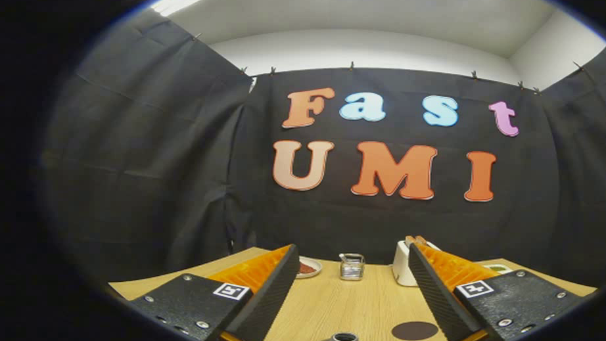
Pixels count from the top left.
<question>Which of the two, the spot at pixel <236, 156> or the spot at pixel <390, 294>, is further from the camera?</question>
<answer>spot at pixel <236, 156></answer>
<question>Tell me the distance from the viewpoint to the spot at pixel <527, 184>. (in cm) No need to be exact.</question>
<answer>55</answer>
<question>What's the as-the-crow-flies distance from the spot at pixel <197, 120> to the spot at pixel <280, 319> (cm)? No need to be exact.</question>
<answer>93</answer>
